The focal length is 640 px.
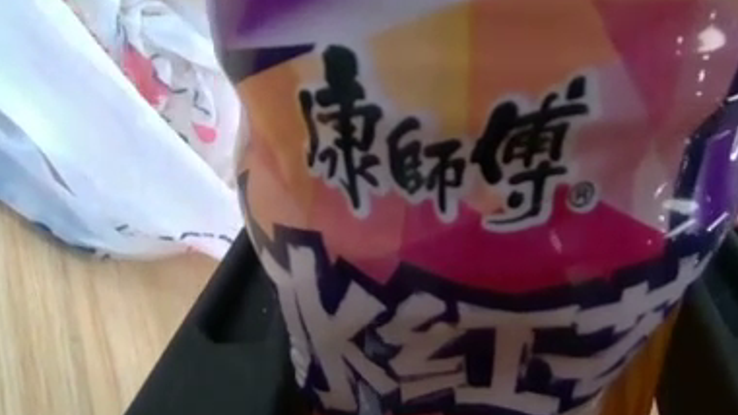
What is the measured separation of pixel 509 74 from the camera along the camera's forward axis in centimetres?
5.4

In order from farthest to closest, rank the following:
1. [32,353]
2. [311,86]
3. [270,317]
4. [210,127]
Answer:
[210,127], [32,353], [270,317], [311,86]

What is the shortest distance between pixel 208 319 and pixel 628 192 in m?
0.056

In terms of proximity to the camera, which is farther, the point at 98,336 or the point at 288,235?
the point at 98,336

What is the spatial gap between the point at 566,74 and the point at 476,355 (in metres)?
0.033

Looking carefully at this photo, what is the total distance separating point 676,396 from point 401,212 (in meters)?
0.054

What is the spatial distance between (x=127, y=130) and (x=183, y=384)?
0.189 metres

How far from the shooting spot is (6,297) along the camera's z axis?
0.225 metres

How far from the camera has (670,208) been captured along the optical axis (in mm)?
62

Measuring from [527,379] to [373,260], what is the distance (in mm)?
23

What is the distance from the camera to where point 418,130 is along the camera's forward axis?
58 mm

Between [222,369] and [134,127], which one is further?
[134,127]

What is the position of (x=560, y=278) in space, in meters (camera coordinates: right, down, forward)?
(0.020, 0.007, 0.063)

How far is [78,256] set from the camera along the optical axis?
261 millimetres

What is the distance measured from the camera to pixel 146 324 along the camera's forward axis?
0.273 metres

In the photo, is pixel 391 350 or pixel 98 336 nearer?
pixel 391 350

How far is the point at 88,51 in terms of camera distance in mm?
237

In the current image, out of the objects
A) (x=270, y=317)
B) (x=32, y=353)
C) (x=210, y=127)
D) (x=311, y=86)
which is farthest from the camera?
(x=210, y=127)

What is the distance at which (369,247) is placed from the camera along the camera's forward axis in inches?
2.55

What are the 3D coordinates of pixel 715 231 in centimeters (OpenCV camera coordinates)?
(3.8, 0.3, 6.6)

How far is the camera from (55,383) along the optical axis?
223mm

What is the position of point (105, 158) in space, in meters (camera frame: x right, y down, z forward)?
(-0.097, -0.019, 0.243)

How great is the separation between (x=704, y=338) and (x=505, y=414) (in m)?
0.028
